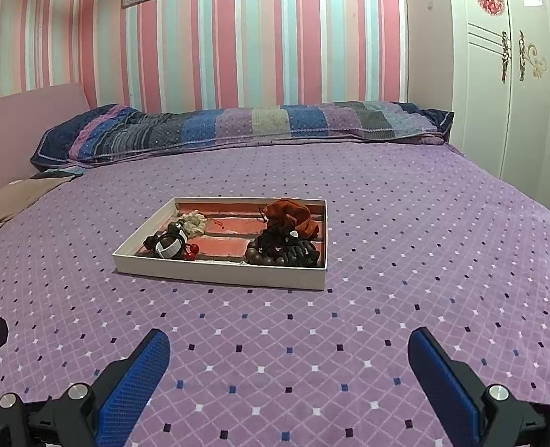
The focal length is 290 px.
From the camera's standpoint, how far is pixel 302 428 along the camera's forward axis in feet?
0.65

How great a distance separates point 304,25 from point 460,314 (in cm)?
184.9

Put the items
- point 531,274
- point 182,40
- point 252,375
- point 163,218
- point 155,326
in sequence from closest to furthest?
1. point 252,375
2. point 155,326
3. point 531,274
4. point 163,218
5. point 182,40

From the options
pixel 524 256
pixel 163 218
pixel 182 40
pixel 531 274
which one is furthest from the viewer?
pixel 182 40

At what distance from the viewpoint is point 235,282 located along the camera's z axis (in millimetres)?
386

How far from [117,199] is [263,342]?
689mm

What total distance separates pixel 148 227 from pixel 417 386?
504mm

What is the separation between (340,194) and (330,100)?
132.0cm

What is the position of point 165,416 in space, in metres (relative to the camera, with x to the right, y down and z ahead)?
(-0.102, 0.173, 0.208)

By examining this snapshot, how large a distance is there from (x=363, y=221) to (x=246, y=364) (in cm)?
37.3

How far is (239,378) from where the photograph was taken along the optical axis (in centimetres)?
25.0

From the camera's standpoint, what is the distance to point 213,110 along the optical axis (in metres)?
1.59

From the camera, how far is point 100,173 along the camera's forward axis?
106.8 cm

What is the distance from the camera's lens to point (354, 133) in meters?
1.23

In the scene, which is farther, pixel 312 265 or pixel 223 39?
pixel 223 39

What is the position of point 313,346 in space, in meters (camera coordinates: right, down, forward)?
(0.040, 0.128, 0.284)

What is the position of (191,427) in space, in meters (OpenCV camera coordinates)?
(-0.075, 0.175, 0.200)

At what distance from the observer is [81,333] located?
0.30 meters

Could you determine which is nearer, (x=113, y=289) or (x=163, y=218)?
(x=113, y=289)

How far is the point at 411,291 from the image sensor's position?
0.35 meters

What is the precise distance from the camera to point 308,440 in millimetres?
188

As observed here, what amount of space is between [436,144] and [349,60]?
0.82m

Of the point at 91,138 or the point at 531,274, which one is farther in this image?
the point at 91,138
